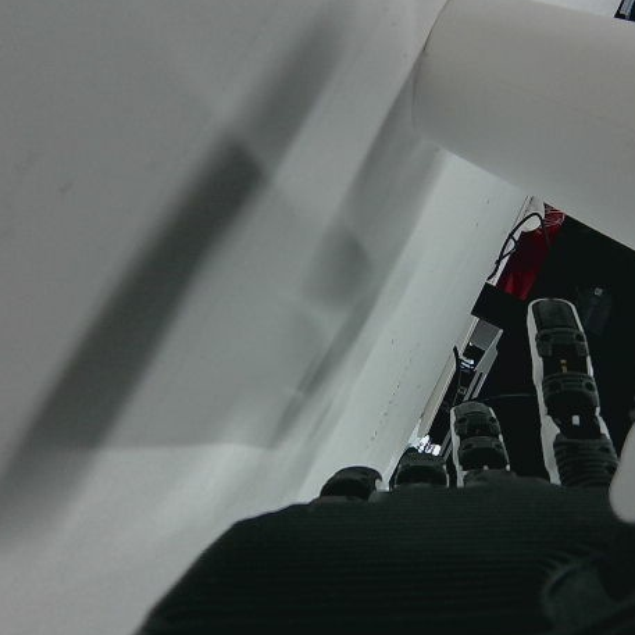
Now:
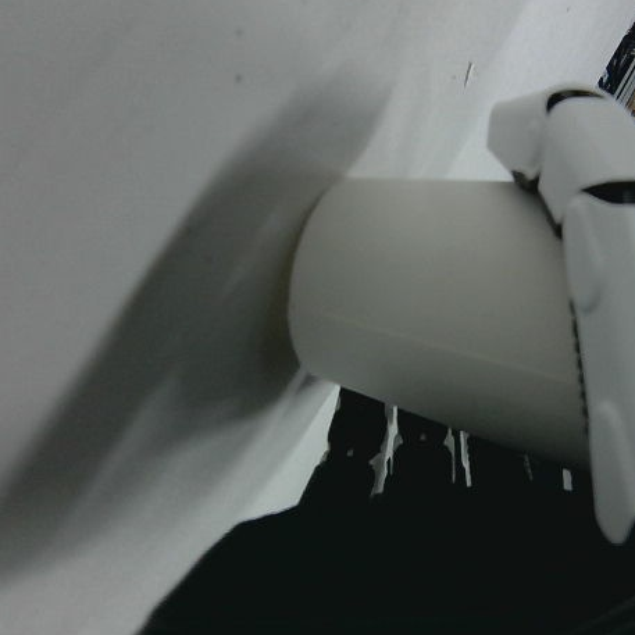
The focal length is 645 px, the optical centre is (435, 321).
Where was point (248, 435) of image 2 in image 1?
[394, 206]
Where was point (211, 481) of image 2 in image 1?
[373, 236]
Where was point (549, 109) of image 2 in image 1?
out of view
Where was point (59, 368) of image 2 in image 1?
[329, 67]
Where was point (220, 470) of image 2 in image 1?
[378, 228]
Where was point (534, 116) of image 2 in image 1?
out of view
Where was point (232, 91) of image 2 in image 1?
out of view
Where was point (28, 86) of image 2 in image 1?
out of view
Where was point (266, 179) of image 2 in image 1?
out of view
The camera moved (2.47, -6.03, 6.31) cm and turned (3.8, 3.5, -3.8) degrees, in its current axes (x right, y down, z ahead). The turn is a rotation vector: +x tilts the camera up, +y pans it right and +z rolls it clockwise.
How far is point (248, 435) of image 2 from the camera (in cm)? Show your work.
Match in image 1: (394, 206)
Lens distortion: small
With the camera's turn undone = (394, 206) rotated by (-3.8, -3.5, 3.8) degrees = (361, 245)
Parallax in y = 245 - 435 = -190 px
Pixels from centre = 245 - 321 = -76 px
Depth = (focal length * move down - pixels from centre * move ahead) / parallax = (645 * (-6.03) - (-76) * 6.31) / (-190) = (-3889.35 - (-479.56)) / (-190) = -3409.79 / (-190) = 17.9 cm
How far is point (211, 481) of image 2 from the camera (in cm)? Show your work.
Match in image 1: (373, 236)
Lens distortion: small
With the camera's turn undone = (373, 236) rotated by (-3.8, -3.5, 3.8) degrees = (338, 273)
Parallax in y = 273 - 481 = -208 px
Pixels from centre = 273 - 321 = -48 px
Depth = (focal length * move down - pixels from centre * move ahead) / parallax = (645 * (-6.03) - (-48) * 6.31) / (-208) = (-3889.35 - (-302.88)) / (-208) = -3586.47 / (-208) = 17.2 cm
